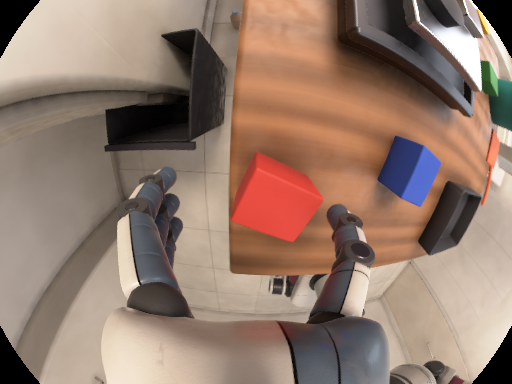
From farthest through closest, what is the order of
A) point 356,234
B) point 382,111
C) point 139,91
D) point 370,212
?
point 139,91, point 370,212, point 382,111, point 356,234

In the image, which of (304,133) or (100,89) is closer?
(304,133)

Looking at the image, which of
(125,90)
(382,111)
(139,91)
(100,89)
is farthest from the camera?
(139,91)

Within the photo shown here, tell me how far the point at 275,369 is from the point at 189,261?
1.610 meters

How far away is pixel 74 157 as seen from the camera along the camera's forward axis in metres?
0.559

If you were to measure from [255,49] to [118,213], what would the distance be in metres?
0.159

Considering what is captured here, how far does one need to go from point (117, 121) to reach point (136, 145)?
0.167m

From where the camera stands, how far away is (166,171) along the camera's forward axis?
0.111m

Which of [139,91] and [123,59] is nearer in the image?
[123,59]

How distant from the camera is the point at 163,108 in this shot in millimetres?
737

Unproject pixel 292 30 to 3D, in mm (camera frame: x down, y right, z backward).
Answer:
(-146, 33, -107)

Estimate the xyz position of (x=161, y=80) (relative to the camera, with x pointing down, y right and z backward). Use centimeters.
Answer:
(-31.4, -26.6, -36.9)

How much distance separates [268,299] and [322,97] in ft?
6.652

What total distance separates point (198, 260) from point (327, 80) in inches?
60.70

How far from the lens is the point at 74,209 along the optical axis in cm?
58.3

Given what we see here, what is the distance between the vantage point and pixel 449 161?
15.7 cm

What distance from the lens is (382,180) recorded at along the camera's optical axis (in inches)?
6.43

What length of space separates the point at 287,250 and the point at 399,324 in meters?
2.877

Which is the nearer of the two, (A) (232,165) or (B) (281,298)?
(A) (232,165)

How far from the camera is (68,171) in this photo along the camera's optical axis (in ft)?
1.727

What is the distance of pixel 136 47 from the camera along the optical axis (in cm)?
21.9

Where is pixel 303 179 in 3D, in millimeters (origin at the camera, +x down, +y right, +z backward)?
(-11, 42, -150)

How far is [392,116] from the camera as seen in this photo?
0.139m
